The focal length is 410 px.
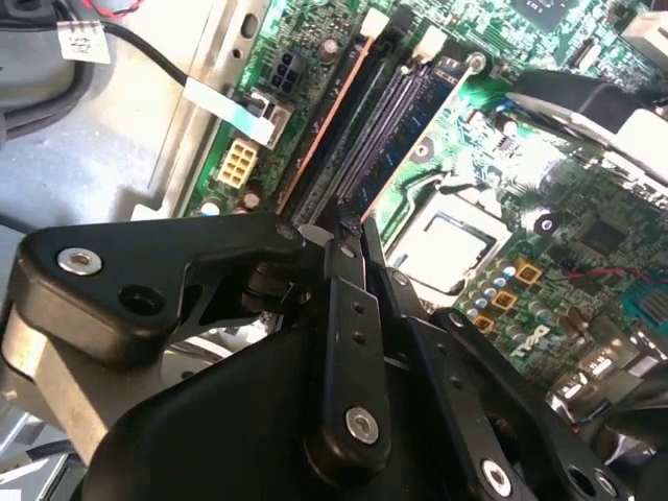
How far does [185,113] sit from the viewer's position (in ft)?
0.61

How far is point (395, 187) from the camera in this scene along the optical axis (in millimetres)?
188

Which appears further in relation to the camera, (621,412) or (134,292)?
(621,412)

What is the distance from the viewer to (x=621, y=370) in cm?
21.1

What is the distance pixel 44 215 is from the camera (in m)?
0.21

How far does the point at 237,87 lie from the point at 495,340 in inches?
7.50

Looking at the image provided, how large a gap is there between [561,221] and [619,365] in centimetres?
9.1

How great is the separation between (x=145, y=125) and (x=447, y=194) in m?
0.14

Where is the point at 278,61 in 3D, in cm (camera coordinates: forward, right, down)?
(15.9, -2.1, -7.3)

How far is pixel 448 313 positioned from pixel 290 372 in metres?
0.06

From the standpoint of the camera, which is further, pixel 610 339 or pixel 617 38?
pixel 610 339

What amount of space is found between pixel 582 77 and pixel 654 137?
0.03 meters

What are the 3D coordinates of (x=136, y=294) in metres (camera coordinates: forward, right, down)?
(0.072, -0.035, 0.008)

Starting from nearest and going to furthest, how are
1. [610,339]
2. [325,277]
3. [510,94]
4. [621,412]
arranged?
[325,277] → [510,94] → [621,412] → [610,339]

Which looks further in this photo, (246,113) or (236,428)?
(246,113)

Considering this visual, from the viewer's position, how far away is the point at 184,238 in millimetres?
90

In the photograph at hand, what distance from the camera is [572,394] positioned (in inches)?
9.90

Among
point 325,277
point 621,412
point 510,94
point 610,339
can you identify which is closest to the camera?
point 325,277

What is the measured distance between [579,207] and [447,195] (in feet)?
0.22

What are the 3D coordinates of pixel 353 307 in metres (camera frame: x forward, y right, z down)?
(0.095, 0.005, 0.013)

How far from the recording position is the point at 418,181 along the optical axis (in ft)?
0.61

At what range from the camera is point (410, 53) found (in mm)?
151

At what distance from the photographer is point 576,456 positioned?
79 millimetres
